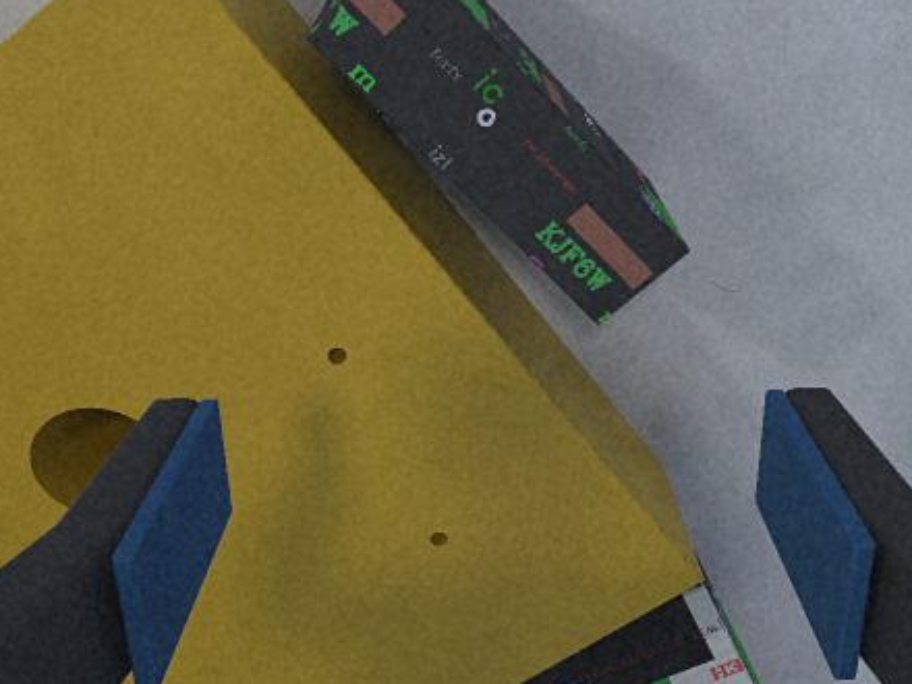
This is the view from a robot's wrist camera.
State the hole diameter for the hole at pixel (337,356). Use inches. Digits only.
0.2

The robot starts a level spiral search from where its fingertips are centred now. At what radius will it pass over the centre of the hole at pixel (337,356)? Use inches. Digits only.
1.9

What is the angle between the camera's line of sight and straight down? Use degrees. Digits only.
30

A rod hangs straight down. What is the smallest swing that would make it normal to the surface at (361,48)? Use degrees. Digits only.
0

